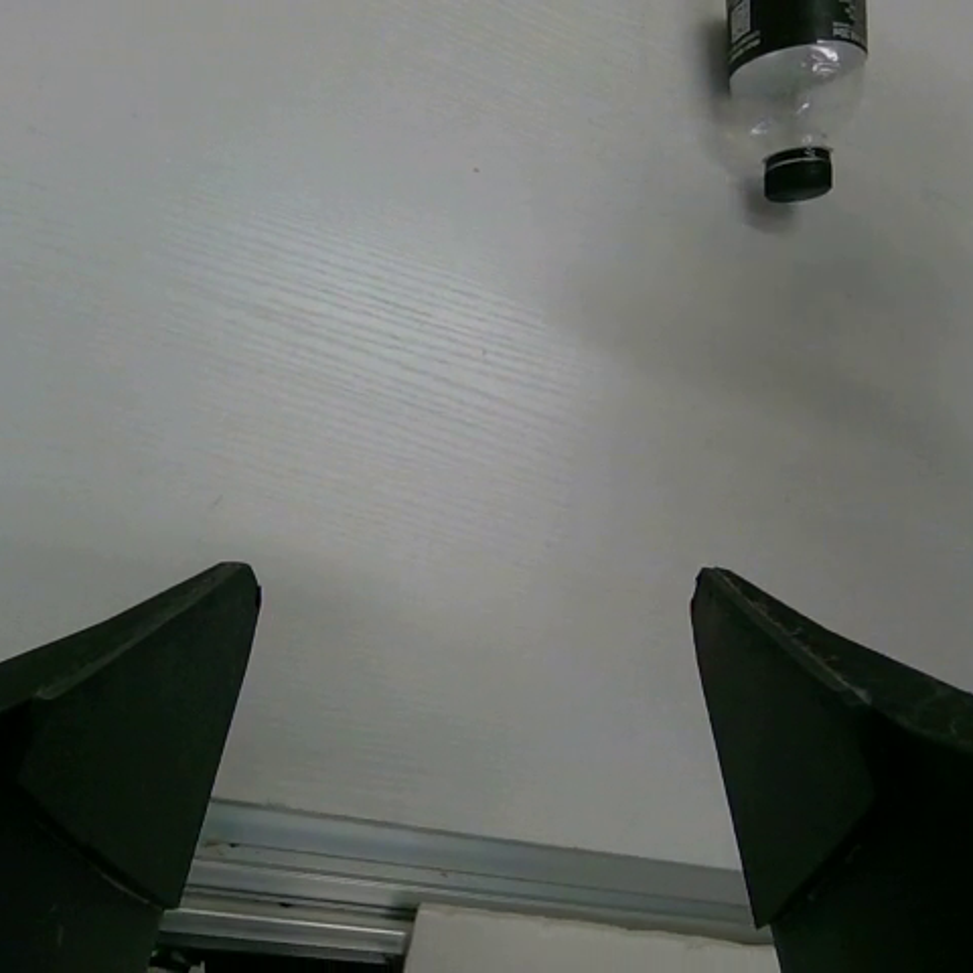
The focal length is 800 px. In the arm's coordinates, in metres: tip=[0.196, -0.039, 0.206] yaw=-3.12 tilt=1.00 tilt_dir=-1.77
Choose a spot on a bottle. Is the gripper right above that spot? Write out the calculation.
Bottle: pixel (795, 51)
Going straight down, the gripper lands at: (335, 568)
Gap right in the image ~ 0.194 m
Gap up in the image ~ 0.237 m
Image right, in the arm's axes = (cos(yaw), sin(yaw)) = (cos(-3.12), sin(-3.12)) = (-1.000, -0.022)
Image up, in the arm's axes = (-sin(yaw), cos(yaw)) = (0.022, -1.000)
Move = gap right * image right + gap up * image up = 0.194 * (-1.000, -0.022) + 0.237 * (0.022, -1.000) = (-0.189, -0.241) m
Goal = tip + move = (0.196, -0.039) + (-0.189, -0.241) = (0.007, -0.280) m
Distance to move = sqrt((-0.189)**2 + (-0.241)**2) = 0.306 m
Lined up (within 0.02 m)? 0.306 >= 0.02, so no
